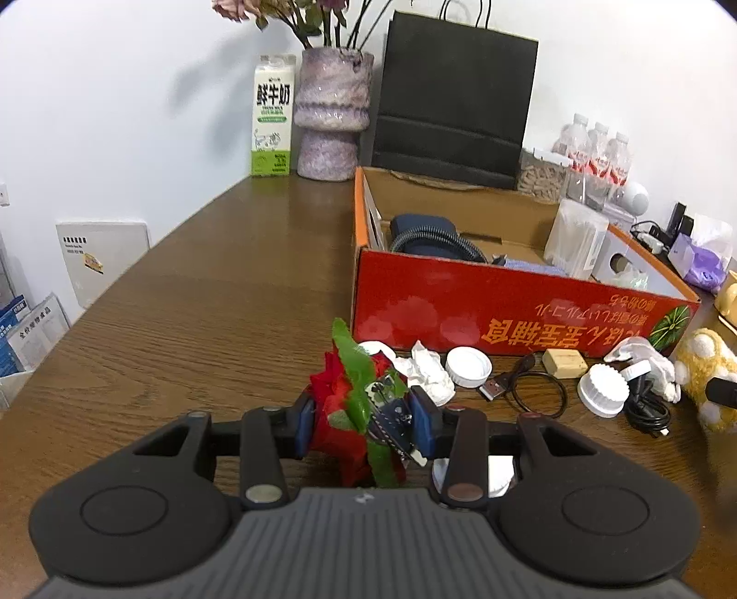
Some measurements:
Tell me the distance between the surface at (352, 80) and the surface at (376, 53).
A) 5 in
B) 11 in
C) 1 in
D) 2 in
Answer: A) 5 in
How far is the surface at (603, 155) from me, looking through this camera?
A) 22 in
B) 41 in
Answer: A) 22 in
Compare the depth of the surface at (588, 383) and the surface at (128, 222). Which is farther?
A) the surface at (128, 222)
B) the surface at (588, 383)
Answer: A) the surface at (128, 222)
